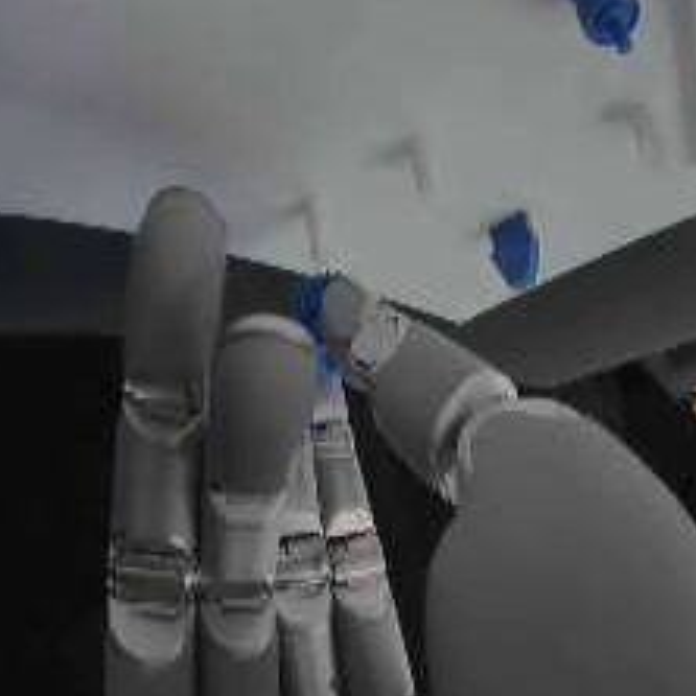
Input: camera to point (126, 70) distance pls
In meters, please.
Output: 0.089 m
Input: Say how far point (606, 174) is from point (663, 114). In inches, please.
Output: 1.3 in
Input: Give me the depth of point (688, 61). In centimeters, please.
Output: 9.2 cm
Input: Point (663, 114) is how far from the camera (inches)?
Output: 4.6 in
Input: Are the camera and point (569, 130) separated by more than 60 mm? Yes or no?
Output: Yes
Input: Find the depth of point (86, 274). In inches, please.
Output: 6.3 in
